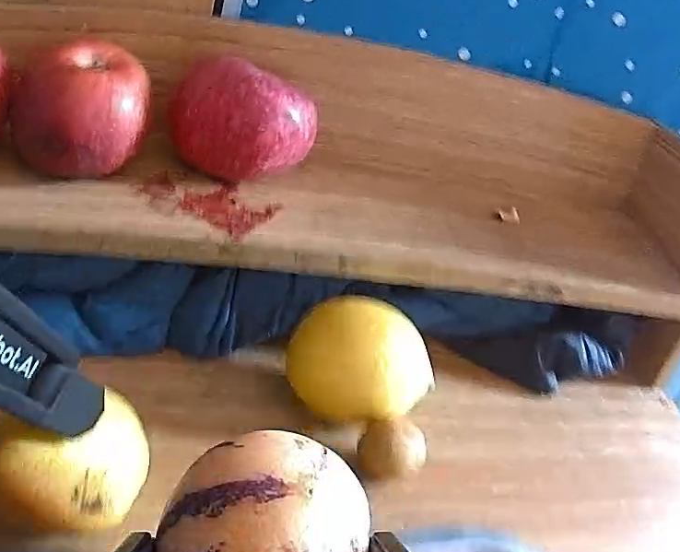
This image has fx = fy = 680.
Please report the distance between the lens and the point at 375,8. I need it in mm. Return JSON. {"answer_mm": 354}
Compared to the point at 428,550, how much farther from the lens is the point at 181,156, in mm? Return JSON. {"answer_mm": 83}
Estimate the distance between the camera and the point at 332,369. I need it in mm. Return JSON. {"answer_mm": 288}
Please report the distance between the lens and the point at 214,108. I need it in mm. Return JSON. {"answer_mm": 301}
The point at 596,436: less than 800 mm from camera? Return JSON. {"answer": true}
